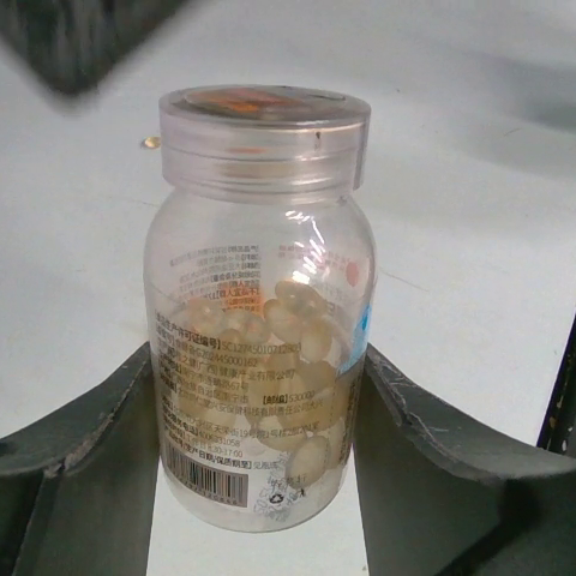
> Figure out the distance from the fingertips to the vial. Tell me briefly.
Distance is 59 mm.
